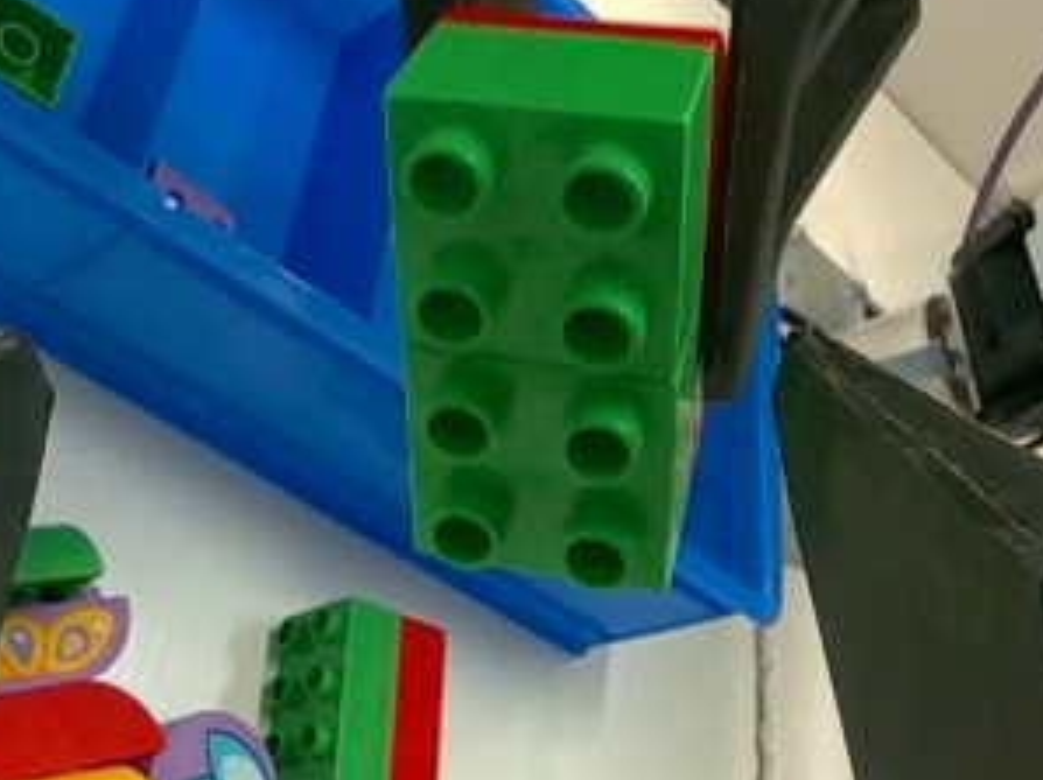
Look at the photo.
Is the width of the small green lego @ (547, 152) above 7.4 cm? no
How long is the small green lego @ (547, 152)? About 6.3 cm.
